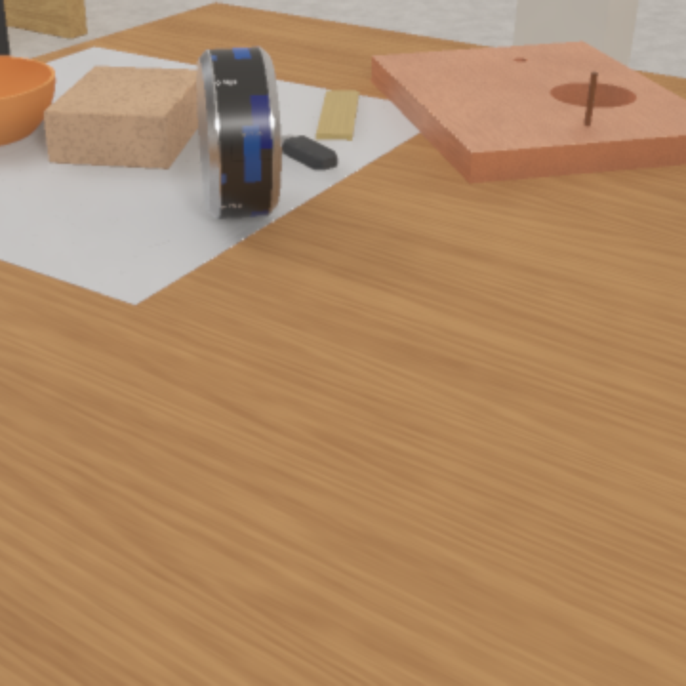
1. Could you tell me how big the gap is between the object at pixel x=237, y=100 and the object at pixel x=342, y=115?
around 8.2 cm
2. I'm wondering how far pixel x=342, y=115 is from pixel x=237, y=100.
around 19.9 cm
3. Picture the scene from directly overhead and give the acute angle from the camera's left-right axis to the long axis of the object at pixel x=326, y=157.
around 54°
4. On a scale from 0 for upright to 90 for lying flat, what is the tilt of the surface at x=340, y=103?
around 90°
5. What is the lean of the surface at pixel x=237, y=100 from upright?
around 41°
